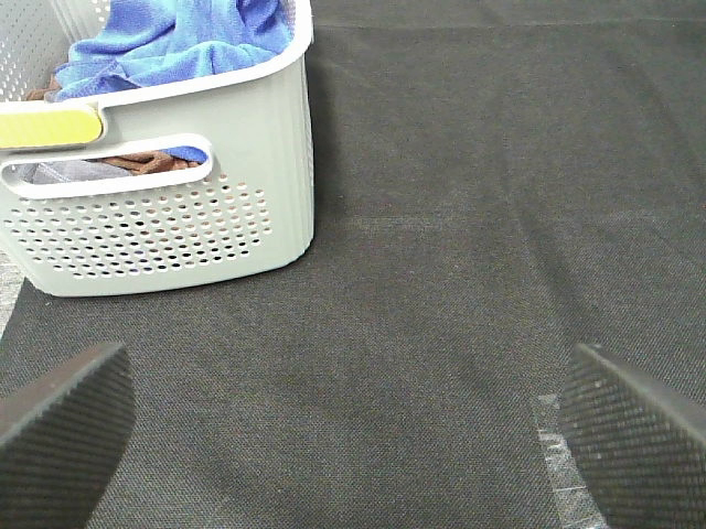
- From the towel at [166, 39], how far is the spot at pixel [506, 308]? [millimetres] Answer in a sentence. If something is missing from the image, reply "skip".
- The straight-line distance between the towel at [166, 39] and the spot at pixel [506, 308] is 411 mm.
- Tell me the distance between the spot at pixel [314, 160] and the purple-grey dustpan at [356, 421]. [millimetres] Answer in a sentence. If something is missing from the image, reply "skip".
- skip
